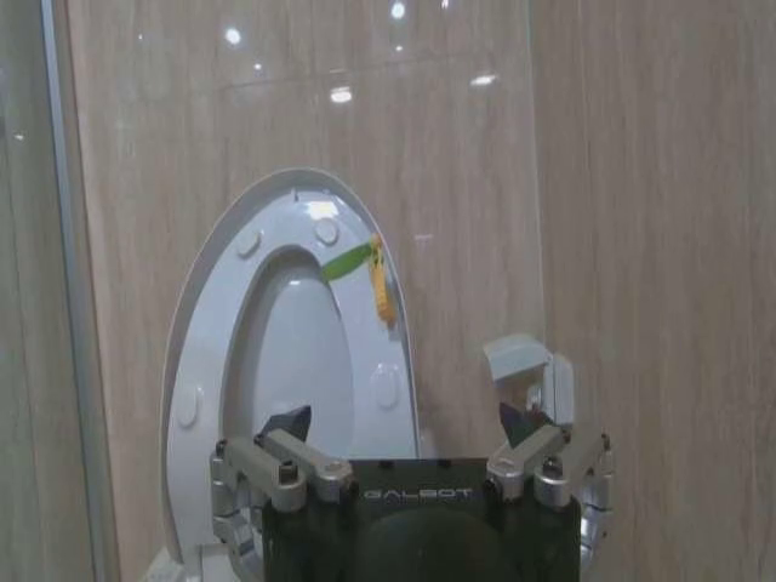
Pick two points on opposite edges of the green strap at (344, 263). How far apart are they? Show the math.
Real span ≈ 8.2 cm
Edges: (323, 276), (371, 248)
Span in pixels = √((371 − 323)² + (276 − 248)²) = 56 px
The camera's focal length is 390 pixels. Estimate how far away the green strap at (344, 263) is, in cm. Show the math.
Distance from the camera = focal length × real span ÷ span in pixels = 390 × 8.2 ÷ 56 = 57.1 cm
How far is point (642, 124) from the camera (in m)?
0.477
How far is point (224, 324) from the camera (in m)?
0.617
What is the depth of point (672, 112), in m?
0.423
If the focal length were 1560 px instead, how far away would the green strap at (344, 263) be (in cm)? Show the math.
Distance from the camera = focal length × real span ÷ span in pixels = 1560 × 8.2 ÷ 56 = 228.4 cm
